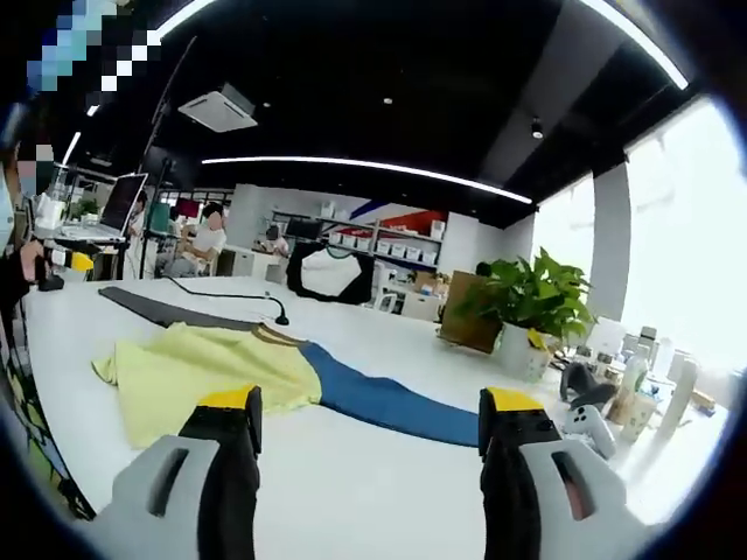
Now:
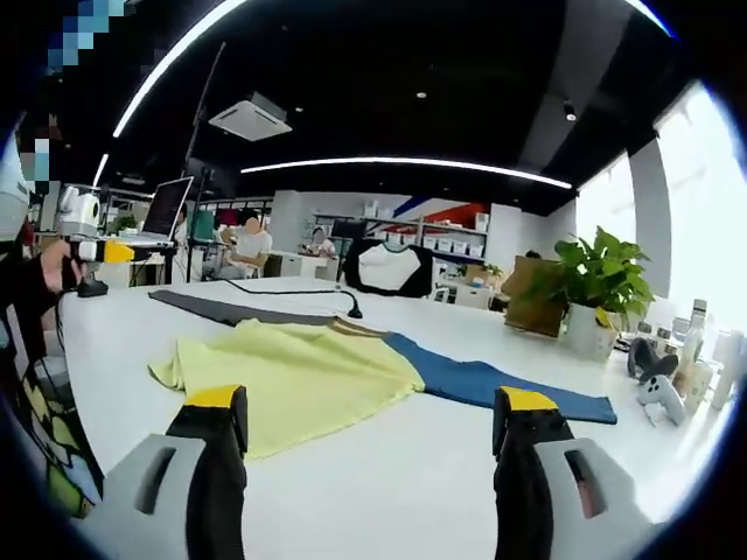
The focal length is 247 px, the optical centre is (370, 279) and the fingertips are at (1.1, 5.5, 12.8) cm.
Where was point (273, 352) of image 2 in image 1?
[194, 357]
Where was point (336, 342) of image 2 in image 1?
[250, 349]
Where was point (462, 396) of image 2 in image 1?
[356, 411]
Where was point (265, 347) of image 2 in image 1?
[188, 350]
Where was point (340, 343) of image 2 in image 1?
[253, 351]
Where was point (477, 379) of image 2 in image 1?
[381, 396]
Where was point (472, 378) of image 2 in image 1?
[375, 394]
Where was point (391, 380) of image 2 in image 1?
[290, 390]
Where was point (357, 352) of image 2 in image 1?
[267, 361]
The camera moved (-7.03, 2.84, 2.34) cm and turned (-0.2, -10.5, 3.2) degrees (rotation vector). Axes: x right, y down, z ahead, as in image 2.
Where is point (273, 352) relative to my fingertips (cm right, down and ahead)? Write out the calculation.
Same point in image 1: (194, 357)
Lens distortion: too large to triangulate
Estimated depth: about 31.0 cm
Right of the camera: about -13.3 cm
Down from the camera: about 10.1 cm
Offset = (right, down, depth) - fingertips = (-13.3, 10.1, 31.0) - (1.1, 5.5, 12.8) = (-14.4, 4.6, 18.2) cm
Between the fingers? no
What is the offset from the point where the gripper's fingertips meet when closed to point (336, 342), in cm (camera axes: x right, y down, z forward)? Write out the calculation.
Same point in image 1: (250, 349)
Lens distortion: too large to triangulate
Estimated depth: about 37.2 cm
Right of the camera: about -5.3 cm
Down from the camera: about 9.8 cm
Offset = (right, down, depth) - fingertips = (-5.3, 9.8, 37.2) - (1.1, 5.5, 12.8) = (-6.4, 4.3, 24.4) cm
Between the fingers? no
